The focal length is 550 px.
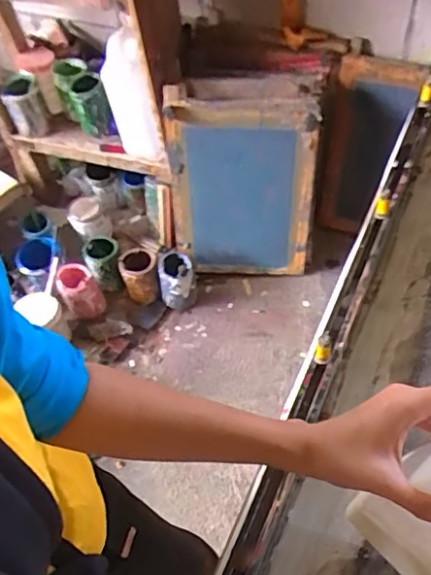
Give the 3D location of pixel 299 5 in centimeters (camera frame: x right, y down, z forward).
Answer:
(21.4, -67.3, 150.4)

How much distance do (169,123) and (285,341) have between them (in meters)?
0.624

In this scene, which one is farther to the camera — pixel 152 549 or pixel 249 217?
pixel 249 217

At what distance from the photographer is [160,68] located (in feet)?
4.681

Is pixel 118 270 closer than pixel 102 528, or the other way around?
pixel 102 528

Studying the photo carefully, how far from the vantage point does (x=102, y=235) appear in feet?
5.574

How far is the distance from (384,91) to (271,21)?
0.359m

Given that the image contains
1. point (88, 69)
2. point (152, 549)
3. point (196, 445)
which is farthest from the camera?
point (88, 69)

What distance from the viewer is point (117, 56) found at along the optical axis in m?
1.515

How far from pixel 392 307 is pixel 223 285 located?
1068 millimetres

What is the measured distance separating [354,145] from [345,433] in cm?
132.8

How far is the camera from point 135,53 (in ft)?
4.741

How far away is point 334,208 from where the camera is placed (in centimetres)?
173.8

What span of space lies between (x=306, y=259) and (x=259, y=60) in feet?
1.697

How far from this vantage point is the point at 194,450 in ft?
1.285

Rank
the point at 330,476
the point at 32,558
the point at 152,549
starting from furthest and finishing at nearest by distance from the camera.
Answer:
the point at 152,549 > the point at 330,476 > the point at 32,558

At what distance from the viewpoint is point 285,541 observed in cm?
47.0

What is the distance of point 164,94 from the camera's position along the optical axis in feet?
4.703

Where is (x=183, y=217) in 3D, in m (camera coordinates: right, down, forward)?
(-0.081, -0.178, 1.574)

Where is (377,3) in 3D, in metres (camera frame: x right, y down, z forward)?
(0.380, -0.639, 1.401)

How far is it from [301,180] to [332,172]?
8.85 inches

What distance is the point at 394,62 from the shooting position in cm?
143.7

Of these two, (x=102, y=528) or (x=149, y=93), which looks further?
(x=149, y=93)
